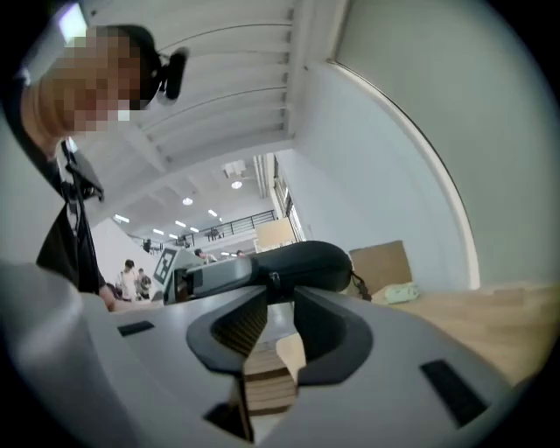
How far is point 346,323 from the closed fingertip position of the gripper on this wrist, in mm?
67

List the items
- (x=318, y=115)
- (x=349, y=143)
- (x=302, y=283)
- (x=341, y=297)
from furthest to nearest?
(x=318, y=115), (x=349, y=143), (x=302, y=283), (x=341, y=297)

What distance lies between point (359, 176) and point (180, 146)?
211.5 centimetres

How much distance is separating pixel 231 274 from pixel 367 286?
1.295m

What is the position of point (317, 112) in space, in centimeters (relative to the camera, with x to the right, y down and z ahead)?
(33.9, -103.7, 101.0)

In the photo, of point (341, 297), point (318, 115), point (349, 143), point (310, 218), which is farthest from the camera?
point (310, 218)

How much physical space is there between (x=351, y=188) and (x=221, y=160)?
1.663 m

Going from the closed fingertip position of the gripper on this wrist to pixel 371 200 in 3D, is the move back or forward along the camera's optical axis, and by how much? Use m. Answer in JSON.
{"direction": "forward", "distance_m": 0.692}

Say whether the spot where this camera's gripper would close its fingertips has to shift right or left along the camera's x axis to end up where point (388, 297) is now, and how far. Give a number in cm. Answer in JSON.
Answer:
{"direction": "right", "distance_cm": 53.3}

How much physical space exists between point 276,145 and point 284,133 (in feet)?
0.784

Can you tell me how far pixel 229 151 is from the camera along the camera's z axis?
62.44 inches

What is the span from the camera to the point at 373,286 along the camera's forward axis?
0.910 m

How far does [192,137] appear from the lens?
1350 mm

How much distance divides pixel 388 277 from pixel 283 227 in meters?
2.741

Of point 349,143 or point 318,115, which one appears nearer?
point 349,143

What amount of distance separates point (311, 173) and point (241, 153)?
0.999 metres

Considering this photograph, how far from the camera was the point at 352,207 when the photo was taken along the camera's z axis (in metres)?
1.028

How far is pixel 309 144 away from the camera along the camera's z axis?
138.0 cm

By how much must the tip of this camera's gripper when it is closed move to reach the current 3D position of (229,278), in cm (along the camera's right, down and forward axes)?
(-4.0, -0.1, 0.4)

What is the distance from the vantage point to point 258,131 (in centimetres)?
166.3

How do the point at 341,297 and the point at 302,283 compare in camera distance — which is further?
the point at 302,283

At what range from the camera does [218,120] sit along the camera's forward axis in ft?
4.230

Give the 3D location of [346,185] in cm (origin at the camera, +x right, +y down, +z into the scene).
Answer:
(54.4, -30.2, 102.0)

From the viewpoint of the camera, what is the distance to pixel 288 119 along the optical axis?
143.3 centimetres

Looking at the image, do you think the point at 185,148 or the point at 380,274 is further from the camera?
the point at 185,148

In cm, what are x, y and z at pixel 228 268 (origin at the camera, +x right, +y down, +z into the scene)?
(-5.0, 4.4, 11.7)

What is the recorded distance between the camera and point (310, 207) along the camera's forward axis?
1975 mm
